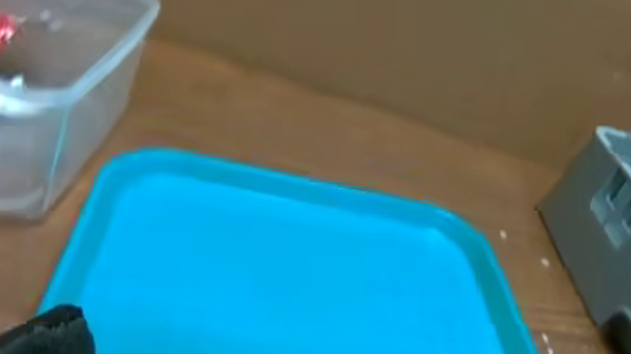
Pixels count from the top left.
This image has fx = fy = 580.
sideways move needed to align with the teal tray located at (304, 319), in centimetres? 3.8 centimetres to the left
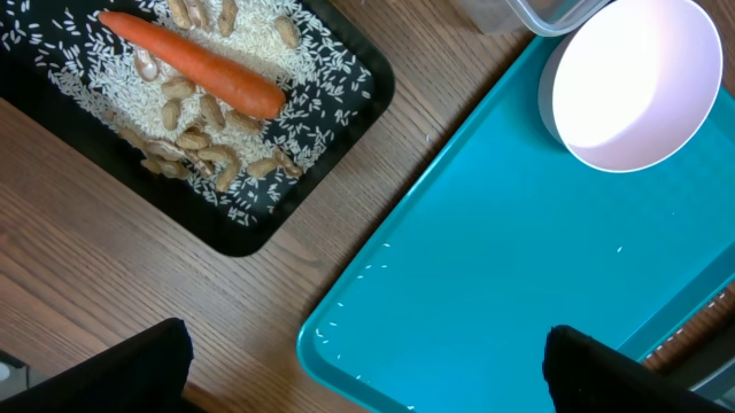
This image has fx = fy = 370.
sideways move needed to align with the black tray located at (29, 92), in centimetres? 23.9 centimetres to the left
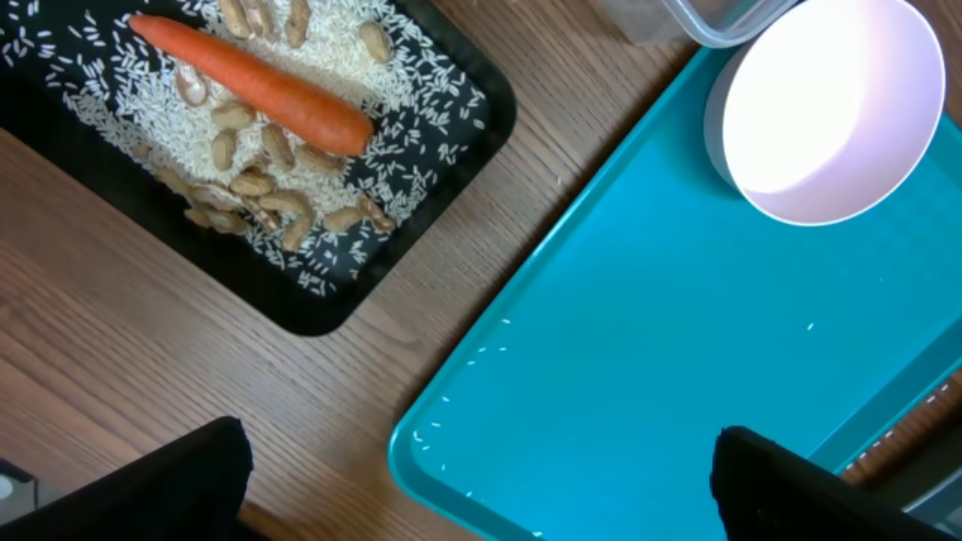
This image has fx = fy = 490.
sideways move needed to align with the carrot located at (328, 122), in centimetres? 8.2 centimetres to the left
